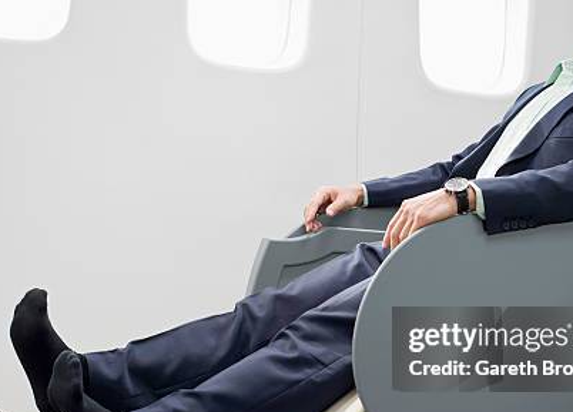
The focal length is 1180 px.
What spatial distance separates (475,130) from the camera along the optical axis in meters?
3.26

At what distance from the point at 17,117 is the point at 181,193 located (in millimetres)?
445

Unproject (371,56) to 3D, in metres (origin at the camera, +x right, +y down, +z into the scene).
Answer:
(0.23, -0.40, 3.15)

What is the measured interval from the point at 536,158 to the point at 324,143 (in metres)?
0.95

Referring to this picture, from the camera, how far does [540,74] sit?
10.9ft

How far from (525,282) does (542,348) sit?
117 millimetres

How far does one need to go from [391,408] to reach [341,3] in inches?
59.0

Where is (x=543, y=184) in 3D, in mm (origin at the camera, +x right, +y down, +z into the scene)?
(425, -35, 1938)

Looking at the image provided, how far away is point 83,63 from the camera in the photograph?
9.53 feet

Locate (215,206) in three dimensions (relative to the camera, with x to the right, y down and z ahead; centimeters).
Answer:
(-18, 0, 303)

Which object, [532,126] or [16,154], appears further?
[16,154]

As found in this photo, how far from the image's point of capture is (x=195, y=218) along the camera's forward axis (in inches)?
119

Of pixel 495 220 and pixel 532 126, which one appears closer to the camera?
pixel 495 220

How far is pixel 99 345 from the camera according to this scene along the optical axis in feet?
9.64

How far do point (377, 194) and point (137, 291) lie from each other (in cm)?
76

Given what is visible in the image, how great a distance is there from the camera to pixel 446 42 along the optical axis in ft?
11.7

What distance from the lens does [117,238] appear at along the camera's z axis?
2939 millimetres

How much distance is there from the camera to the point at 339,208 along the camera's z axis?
2476 mm

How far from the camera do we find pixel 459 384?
1.94 metres

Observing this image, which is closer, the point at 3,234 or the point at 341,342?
the point at 341,342

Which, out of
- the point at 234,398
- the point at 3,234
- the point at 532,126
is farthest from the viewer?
the point at 3,234

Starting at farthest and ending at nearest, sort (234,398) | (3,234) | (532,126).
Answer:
(3,234)
(532,126)
(234,398)

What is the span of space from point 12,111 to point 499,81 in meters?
1.42
